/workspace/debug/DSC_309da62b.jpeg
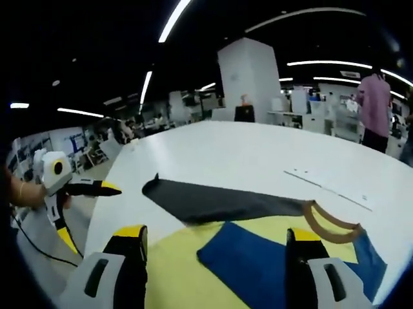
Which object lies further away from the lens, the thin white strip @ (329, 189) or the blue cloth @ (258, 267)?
thin white strip

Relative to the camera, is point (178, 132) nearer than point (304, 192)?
no

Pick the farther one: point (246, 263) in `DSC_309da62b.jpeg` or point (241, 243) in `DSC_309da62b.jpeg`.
point (241, 243) in `DSC_309da62b.jpeg`

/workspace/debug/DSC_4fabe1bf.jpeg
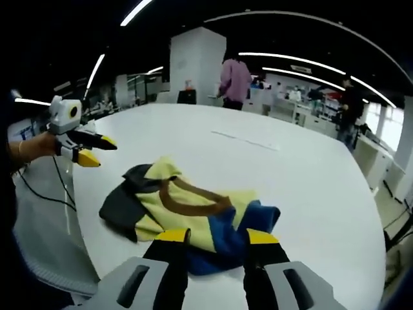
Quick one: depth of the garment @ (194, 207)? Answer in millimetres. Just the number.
191

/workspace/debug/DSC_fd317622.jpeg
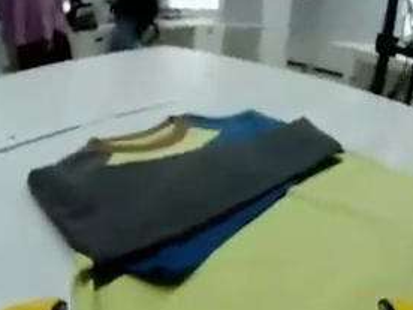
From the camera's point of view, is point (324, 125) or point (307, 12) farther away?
point (307, 12)

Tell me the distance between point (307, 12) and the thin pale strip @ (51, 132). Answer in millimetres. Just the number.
5176

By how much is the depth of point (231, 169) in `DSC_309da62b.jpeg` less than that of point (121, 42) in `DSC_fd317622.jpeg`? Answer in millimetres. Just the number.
1734

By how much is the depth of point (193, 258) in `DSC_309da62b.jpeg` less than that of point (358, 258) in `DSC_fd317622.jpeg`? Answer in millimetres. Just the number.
40

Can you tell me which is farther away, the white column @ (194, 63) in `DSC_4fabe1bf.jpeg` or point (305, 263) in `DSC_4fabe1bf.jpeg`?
white column @ (194, 63) in `DSC_4fabe1bf.jpeg`

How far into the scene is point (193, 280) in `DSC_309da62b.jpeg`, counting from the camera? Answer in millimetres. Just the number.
135

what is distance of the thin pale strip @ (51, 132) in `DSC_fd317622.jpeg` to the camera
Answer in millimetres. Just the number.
410

